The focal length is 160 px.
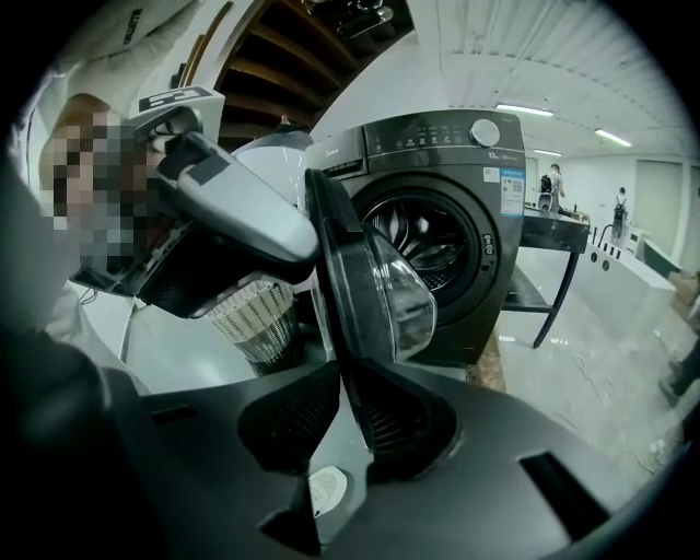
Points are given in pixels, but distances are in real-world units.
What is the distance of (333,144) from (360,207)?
0.648 ft

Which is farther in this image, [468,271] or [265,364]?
[265,364]

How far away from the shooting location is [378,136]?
33.1cm

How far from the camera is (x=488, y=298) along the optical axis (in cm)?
40.2

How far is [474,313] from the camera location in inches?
17.40

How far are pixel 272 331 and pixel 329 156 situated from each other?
0.658 meters

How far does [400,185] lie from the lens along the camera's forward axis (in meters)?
0.375

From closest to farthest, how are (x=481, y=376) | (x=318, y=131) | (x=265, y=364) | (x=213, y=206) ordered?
(x=213, y=206), (x=481, y=376), (x=265, y=364), (x=318, y=131)

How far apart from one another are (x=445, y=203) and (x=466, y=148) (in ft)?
0.466

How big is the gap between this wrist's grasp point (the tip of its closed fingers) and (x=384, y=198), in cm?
41.4

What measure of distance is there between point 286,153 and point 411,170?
2.037ft

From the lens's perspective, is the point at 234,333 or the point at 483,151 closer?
the point at 483,151

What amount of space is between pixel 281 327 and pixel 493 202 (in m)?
0.822

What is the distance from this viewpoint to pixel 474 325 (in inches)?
18.02

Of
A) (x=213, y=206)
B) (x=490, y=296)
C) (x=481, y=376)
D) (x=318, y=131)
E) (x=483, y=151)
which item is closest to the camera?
(x=213, y=206)

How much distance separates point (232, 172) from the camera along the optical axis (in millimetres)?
62

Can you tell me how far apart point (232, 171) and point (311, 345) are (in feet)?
3.036

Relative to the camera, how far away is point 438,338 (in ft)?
1.787

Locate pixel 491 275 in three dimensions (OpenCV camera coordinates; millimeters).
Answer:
(382, -10, 372)

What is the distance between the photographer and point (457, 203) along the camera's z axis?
342 mm

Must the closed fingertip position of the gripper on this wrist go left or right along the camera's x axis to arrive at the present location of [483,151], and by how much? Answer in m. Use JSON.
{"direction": "right", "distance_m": 0.302}

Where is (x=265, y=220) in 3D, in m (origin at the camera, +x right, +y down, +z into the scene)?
(-0.040, -0.027, 0.069)

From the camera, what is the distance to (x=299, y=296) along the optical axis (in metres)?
0.910

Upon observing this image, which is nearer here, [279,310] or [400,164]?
[400,164]

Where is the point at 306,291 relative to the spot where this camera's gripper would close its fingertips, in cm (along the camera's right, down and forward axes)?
(-23.5, 1.6, 76.3)

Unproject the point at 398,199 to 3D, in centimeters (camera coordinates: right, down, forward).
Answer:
(12.1, -20.5, 39.5)

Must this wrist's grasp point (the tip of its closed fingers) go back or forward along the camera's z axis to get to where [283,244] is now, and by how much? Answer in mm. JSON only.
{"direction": "back", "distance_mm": 31}
